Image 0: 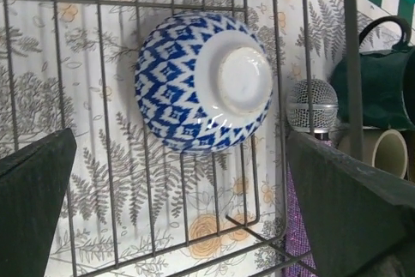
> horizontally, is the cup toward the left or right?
right
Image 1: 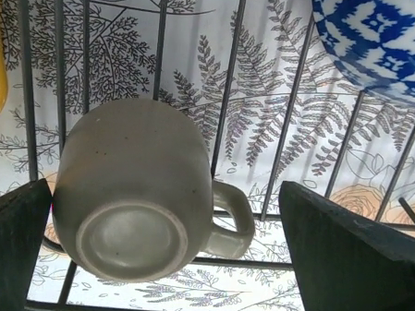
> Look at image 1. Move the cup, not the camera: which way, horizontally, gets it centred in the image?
right
